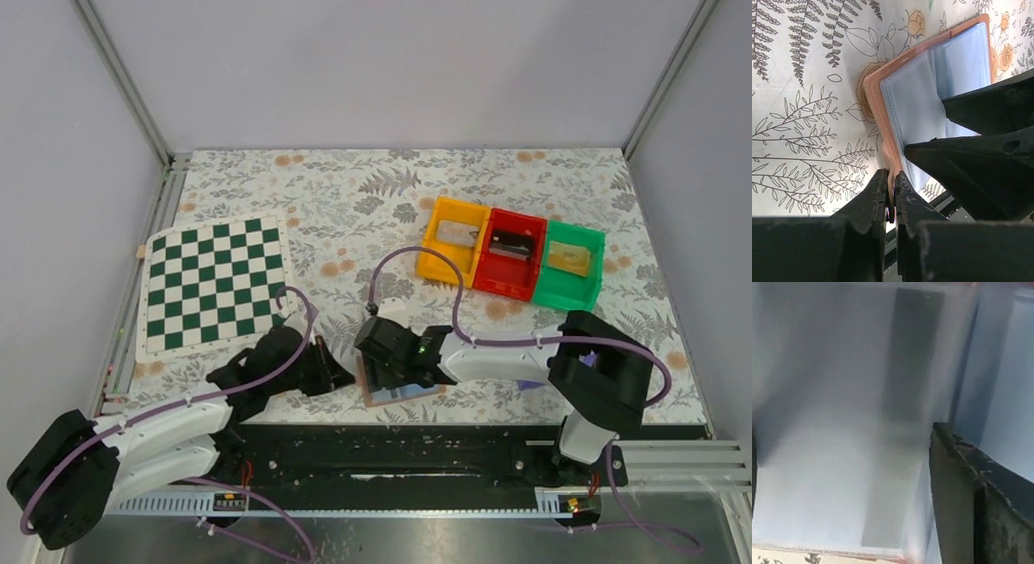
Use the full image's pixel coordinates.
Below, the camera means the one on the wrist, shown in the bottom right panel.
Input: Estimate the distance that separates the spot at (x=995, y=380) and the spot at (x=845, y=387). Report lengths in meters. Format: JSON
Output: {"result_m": 0.040}
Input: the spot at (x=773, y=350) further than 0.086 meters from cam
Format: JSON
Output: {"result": true}
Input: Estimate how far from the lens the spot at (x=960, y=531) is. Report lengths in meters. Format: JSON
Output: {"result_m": 0.114}
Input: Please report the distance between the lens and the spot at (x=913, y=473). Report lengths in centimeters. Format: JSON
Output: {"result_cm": 15.6}
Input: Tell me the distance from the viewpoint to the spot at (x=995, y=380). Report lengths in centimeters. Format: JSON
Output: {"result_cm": 13.9}
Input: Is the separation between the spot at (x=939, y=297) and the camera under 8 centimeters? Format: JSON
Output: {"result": false}
